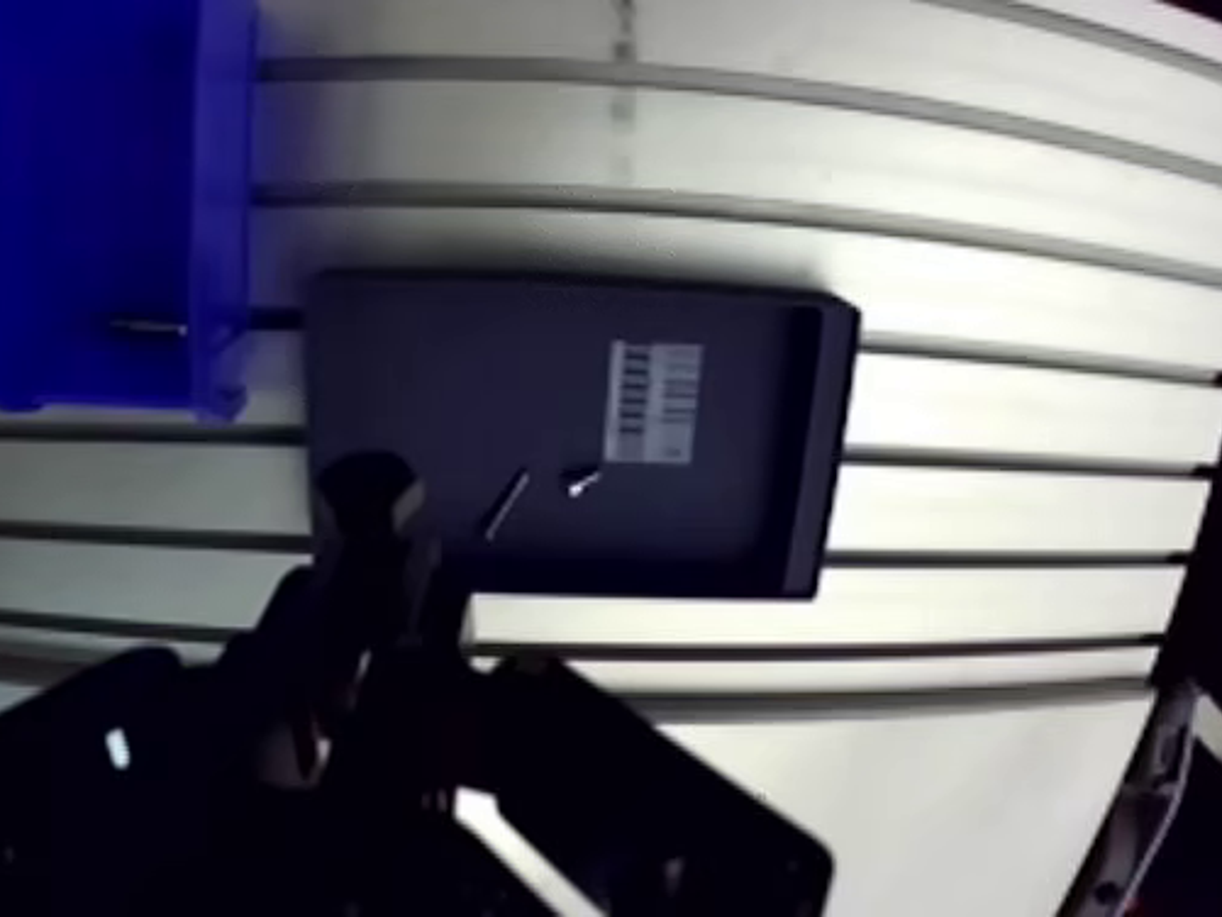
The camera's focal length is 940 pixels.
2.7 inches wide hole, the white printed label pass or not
Yes.
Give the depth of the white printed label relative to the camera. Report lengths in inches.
14.8 inches.
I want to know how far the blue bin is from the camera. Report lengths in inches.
12.6 inches.
